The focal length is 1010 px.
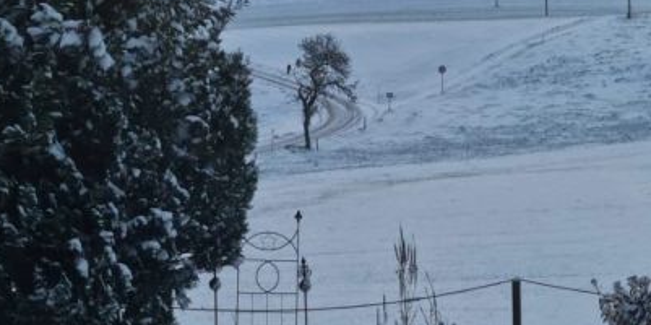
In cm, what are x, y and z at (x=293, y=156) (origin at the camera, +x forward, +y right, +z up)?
(3895, -124, 23)

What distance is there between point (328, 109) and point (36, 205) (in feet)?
152

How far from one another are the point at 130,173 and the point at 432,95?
1767 inches

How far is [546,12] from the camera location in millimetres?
77329

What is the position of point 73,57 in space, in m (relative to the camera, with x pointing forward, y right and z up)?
(7.12, -1.76, 0.74)

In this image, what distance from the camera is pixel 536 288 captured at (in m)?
15.5

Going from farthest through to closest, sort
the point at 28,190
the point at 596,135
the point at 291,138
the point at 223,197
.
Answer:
the point at 291,138
the point at 596,135
the point at 223,197
the point at 28,190

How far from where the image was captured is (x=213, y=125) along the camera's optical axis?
8.47 metres

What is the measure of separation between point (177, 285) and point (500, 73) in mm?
46853

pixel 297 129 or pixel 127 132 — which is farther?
pixel 297 129

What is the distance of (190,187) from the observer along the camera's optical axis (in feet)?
27.3

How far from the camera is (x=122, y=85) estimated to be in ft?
24.1

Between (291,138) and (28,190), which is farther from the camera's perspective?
(291,138)

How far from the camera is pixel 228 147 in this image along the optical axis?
8.61 metres

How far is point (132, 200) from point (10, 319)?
1210mm

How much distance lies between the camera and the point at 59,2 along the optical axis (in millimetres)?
7242

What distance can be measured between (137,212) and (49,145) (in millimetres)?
943

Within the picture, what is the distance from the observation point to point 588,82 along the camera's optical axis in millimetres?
49289

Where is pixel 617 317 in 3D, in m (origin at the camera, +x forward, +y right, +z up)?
(8.33, 2.41, -1.28)

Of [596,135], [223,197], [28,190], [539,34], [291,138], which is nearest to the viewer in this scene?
[28,190]

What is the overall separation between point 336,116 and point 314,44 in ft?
13.9

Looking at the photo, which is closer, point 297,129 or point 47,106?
point 47,106

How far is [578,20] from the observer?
6819 centimetres
